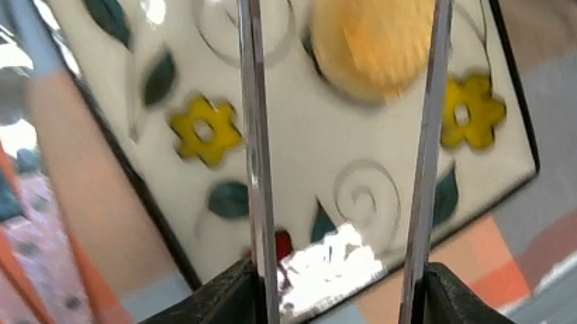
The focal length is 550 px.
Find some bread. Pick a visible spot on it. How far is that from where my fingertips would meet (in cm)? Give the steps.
Where the fingertips would meet: pixel (341, 273), depth ≈ 14.9 cm
Bread: pixel (373, 16), depth ≈ 24.8 cm
Ahead = object depth - fingertip depth = 24.8 - 14.9 = 9.9 cm
Right of the fingertips ≈ 1.1 cm
Down from the fingertips ≈ -10.4 cm
Distance = √(ahead² + right² + down²) = √(9.9² + 1.1² + (-10.4)²) = 14.4 cm
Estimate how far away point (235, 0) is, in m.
0.258
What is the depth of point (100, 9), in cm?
23.1
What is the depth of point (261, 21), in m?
0.259
